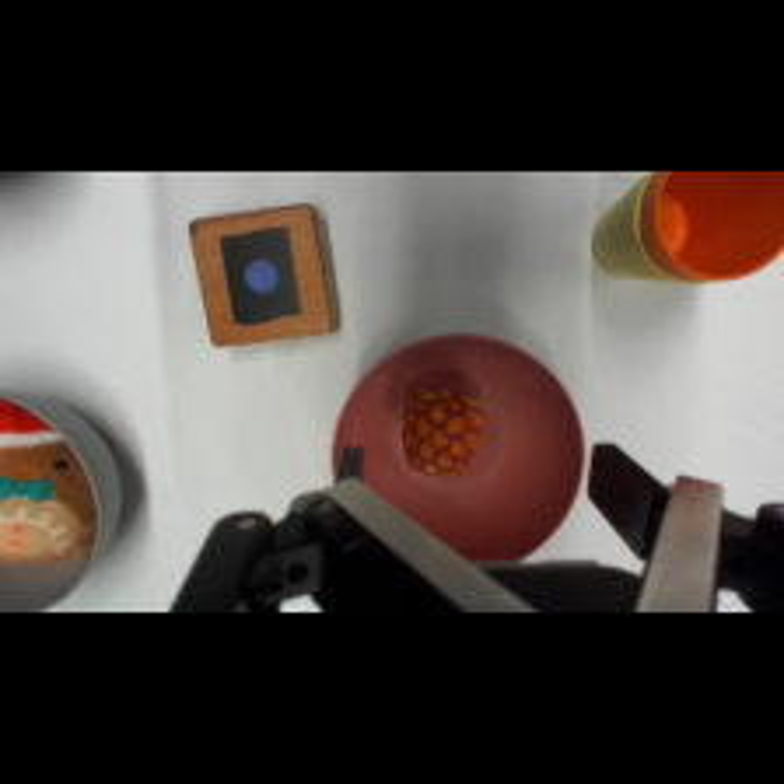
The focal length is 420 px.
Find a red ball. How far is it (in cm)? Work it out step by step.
Position in the image: (446, 428)
Edge pixels: (442, 386), (442, 474)
Size in pixels = 474 - 386 = 88 px
Real size ≈ 7.0 cm
Depth = focal length × real size / size in pixels = 420 × 7.0 / 88 = 33.4 cm
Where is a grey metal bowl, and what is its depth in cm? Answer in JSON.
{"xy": [106, 474], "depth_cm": 31.7}
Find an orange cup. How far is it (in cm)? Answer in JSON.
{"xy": [701, 225], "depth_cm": 28.9}
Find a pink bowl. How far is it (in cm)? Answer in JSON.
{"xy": [526, 498], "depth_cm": 33.1}
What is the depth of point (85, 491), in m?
0.310
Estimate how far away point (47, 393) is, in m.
0.351
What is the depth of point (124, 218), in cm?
32.8
